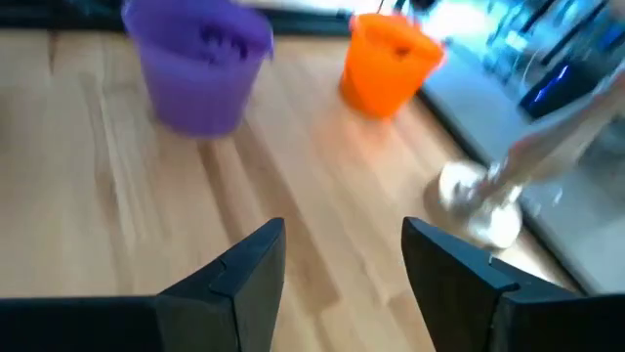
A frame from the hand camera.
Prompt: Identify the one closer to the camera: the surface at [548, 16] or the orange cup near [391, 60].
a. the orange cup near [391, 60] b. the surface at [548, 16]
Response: a

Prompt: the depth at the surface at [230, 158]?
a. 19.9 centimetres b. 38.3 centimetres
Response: b

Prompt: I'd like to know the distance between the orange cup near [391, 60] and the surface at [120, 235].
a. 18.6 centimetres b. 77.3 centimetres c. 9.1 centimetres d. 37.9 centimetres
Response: d

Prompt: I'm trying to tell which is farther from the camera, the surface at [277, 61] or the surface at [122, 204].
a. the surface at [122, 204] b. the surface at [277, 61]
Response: b

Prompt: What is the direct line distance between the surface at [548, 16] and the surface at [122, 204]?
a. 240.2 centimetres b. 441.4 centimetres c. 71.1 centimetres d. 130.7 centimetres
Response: b

